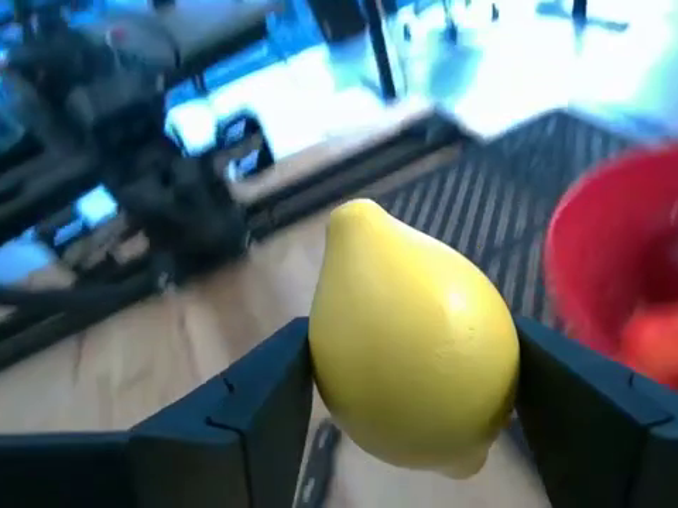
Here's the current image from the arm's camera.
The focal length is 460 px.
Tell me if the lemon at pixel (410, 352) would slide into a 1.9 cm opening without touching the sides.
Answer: No
